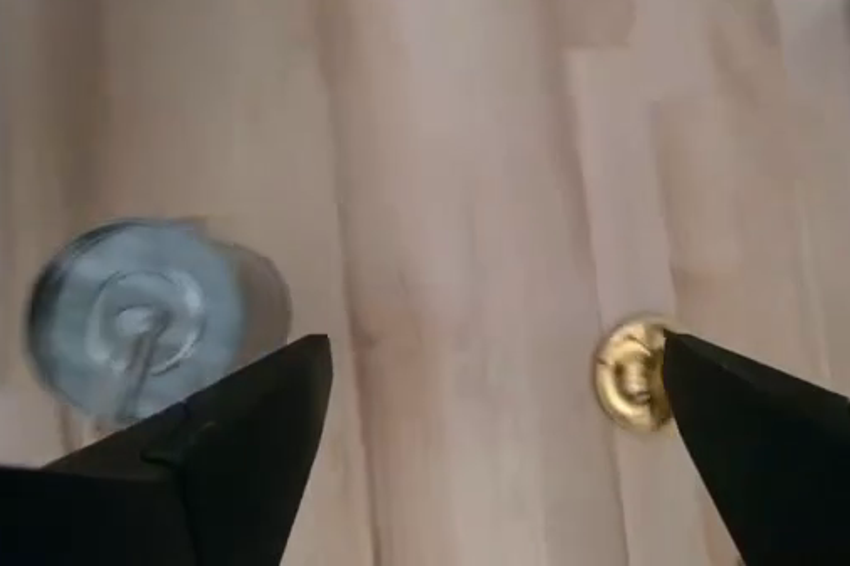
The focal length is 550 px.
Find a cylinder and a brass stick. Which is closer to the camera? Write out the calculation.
Cylinder: at (148, 321), depth ≈ 19.6 cm
Brass stick: at (634, 373), depth ≈ 30.1 cm
Compare the depths: 19.6 < 30.1
Closer to the camera: cylinder
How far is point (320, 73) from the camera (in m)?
0.30
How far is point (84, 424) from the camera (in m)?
0.27
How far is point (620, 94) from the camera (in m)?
0.32
